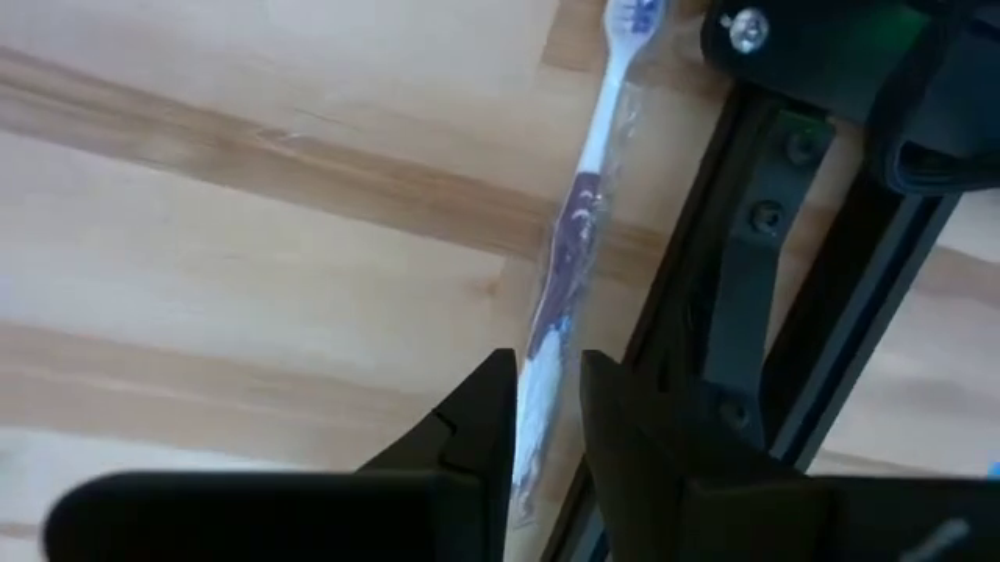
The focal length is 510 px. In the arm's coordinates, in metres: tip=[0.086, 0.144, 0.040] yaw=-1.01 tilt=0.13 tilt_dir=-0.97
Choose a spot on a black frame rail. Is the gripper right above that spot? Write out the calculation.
Black frame rail: pixel (750, 297)
Where the gripper would land: (511, 284)
Error right in the image ≈ 0.062 m
Error up in the image ≈ 0.003 m
Image right, in the arm's axes = (cos(yaw), sin(yaw)) = (cos(-1.01), sin(-1.01)) = (0.532, -0.847)
Image up, in the arm's axes = (-sin(yaw), cos(yaw)) = (0.847, 0.532)
Move = error right × image right + error up × image up = 0.062 × (0.532, -0.847) + 0.003 × (0.847, 0.532) = (0.036, -0.051) m
Target = tip + move = (0.086, 0.144) + (0.036, -0.051) = (0.122, 0.093) m
Distance to move = √(0.036² + (-0.051)²) = 0.062 m
Lined up (within 0.02 m)? 0.062 ≥ 0.02, so no
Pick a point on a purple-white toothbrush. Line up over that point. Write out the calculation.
Purple-white toothbrush: pixel (571, 248)
Where the gripper would land: (511, 284)
Error right in the image ≈ 0.018 m
Error up in the image ≈ 0.011 m
Image right, in the arm's axes = (cos(yaw), sin(yaw)) = (cos(-1.01), sin(-1.01)) = (0.532, -0.847)
Image up, in the arm's axes = (-sin(yaw), cos(yaw)) = (0.847, 0.532)
Move = error right × image right + error up × image up = 0.018 × (0.532, -0.847) + 0.011 × (0.847, 0.532) = (0.019, -0.009) m
Target = tip + move = (0.086, 0.144) + (0.019, -0.009) = (0.105, 0.135) m
Distance to move = √(0.019² + (-0.009)²) = 0.021 m
Lined up before moving (within 0.02 m)? 0.021 ≥ 0.02, so no
